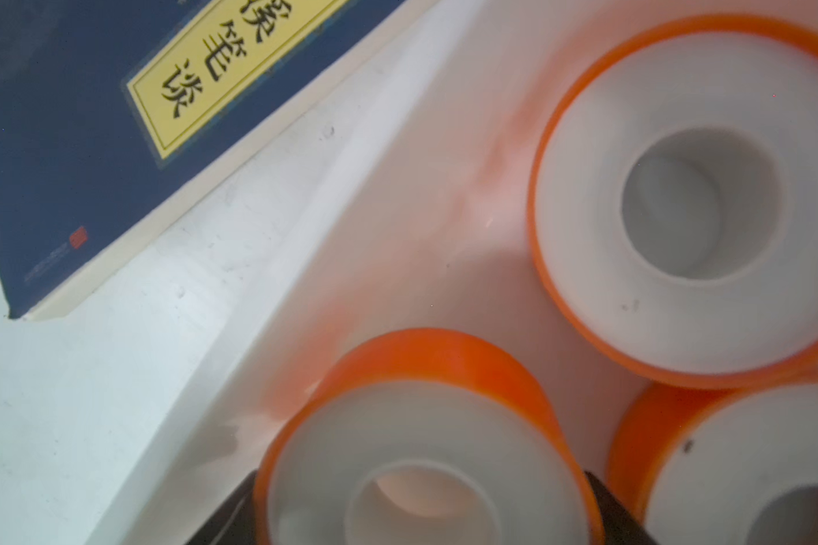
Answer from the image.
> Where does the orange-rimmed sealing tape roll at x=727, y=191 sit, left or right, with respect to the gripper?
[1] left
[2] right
[2]
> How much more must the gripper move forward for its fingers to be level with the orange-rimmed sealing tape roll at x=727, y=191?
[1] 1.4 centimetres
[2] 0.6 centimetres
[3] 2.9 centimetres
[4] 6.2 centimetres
[3]
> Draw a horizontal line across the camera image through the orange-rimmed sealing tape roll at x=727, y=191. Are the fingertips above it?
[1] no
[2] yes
[1]
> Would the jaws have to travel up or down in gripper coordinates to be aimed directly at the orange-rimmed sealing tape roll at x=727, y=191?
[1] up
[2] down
[1]
